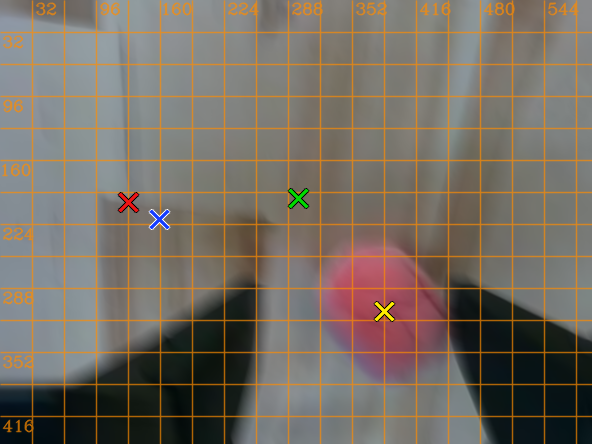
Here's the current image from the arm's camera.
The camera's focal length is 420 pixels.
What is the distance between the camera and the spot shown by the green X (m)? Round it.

0.11

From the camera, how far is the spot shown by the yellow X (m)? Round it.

0.09

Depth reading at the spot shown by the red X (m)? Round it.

0.11

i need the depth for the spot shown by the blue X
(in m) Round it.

0.11

